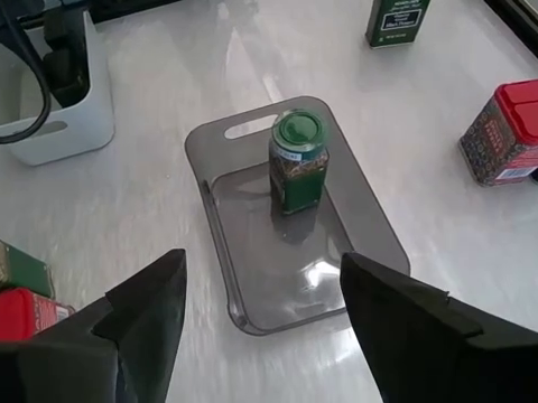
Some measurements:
the red-topped paprika tin near (522, 128) alignment move from the gripper's centerline (inches) = 9.4 right, 0.3 up
remaining stroke from the fingertips to the grey tray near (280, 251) (inches) = 9.0
viewer distance to the red-topped paprika tin near (522, 128) (inches) = 12.0
the grey tray horizontal side vs hand = right
